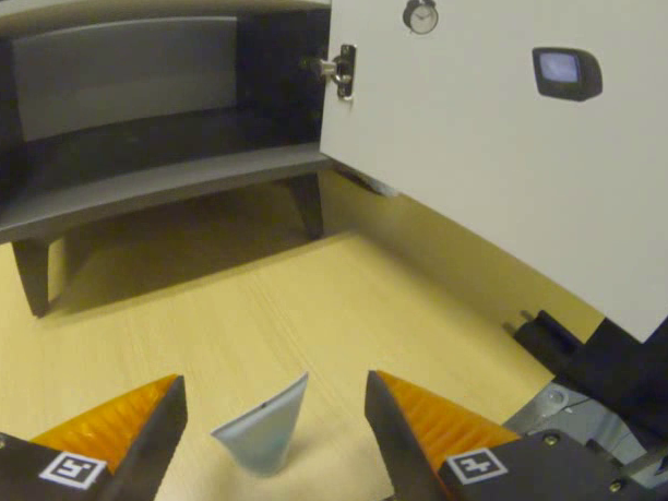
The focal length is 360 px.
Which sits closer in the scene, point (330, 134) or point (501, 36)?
point (501, 36)

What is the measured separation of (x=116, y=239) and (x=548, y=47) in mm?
512

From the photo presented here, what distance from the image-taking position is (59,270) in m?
0.35

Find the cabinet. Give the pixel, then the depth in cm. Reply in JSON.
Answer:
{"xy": [141, 100], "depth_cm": 46.0}

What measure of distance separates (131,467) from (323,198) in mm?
551

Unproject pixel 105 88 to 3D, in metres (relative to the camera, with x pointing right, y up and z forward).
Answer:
(-0.337, 0.286, 0.410)

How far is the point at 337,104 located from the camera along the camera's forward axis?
0.32m

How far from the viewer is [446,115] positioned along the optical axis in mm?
239

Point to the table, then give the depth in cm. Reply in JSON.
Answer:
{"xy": [185, 308], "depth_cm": 34.3}

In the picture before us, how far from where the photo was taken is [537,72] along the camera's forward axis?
6.77 inches

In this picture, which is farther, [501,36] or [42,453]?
[501,36]

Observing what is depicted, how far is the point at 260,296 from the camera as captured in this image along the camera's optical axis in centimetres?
37.7

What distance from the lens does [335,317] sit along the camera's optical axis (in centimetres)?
36.8

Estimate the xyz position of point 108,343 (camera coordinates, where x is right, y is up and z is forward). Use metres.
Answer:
(-0.213, -0.105, 0.284)

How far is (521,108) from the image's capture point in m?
0.19

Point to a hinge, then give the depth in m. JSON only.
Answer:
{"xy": [341, 70], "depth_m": 0.298}

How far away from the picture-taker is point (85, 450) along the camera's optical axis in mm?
69

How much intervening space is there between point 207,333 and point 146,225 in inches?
9.06

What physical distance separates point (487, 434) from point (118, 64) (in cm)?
61.6
